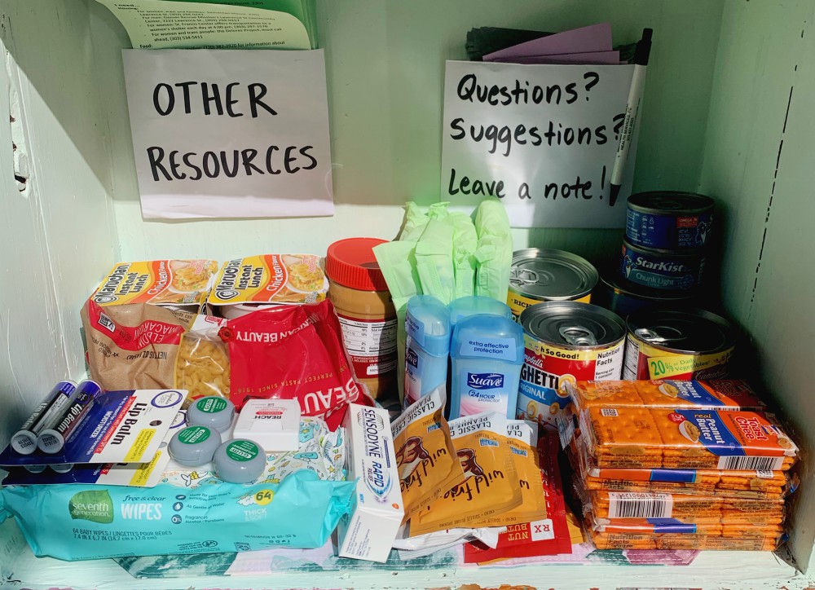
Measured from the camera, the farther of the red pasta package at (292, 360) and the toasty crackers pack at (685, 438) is the red pasta package.
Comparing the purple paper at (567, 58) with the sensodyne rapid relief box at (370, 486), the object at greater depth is the purple paper.
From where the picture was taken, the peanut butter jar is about 946 mm away.
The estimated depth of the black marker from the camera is 968 mm.
